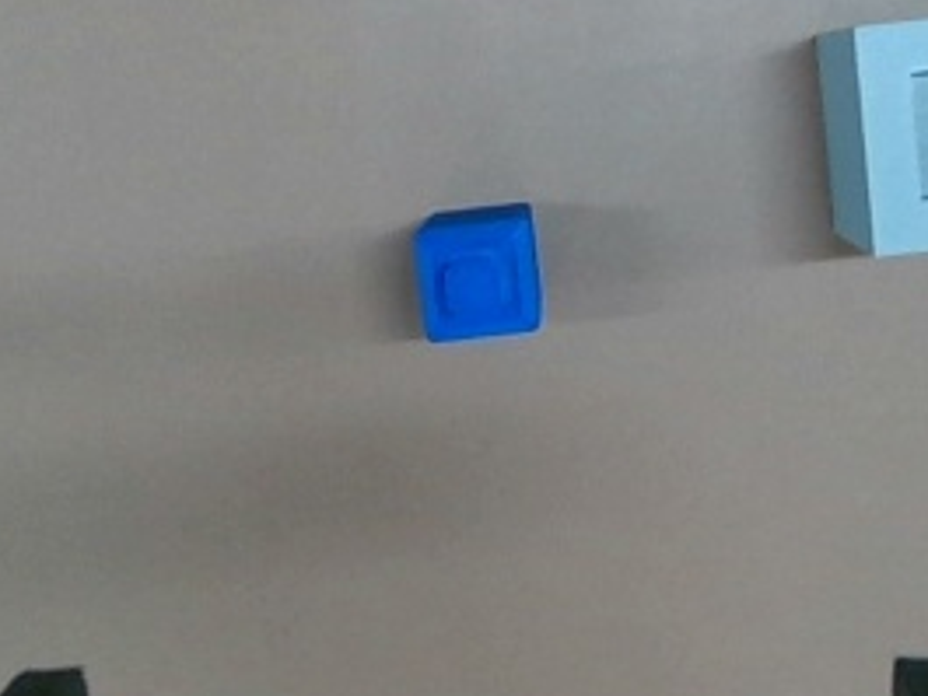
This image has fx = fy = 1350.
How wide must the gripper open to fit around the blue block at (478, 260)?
about 4.7 centimeters
